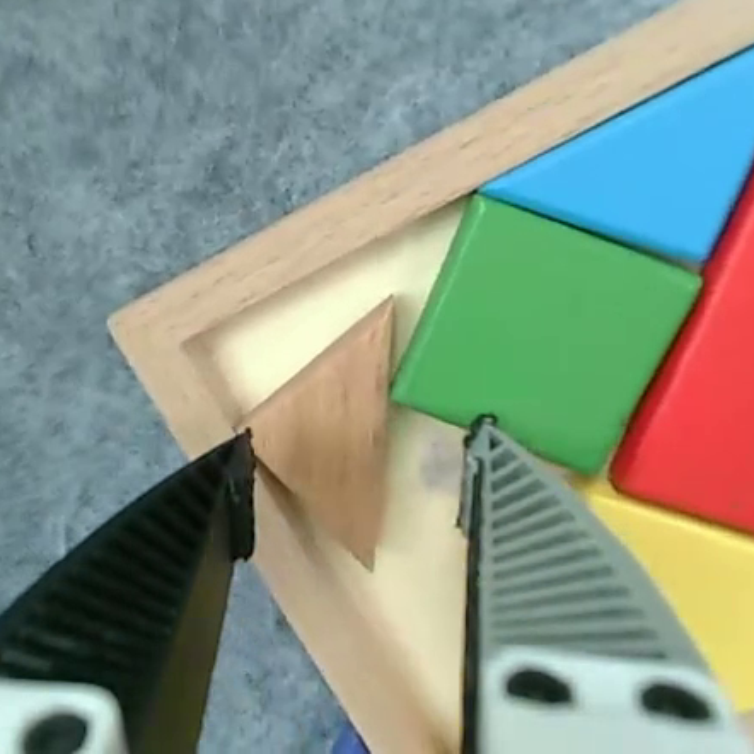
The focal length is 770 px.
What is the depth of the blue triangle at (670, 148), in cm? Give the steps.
Physical span ~ 2.2 cm
Opposite edges: (646, 100), (715, 235)
Span in the image = sqrt((715 - 646)**2 + (235 - 100)**2) = 152 px
Depth = focal length * physical span / span in the image = 770 * 2.2 / 152 = 11.1 cm
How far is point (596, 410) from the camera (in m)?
0.121
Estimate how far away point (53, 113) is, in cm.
13.0
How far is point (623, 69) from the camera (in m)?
0.109
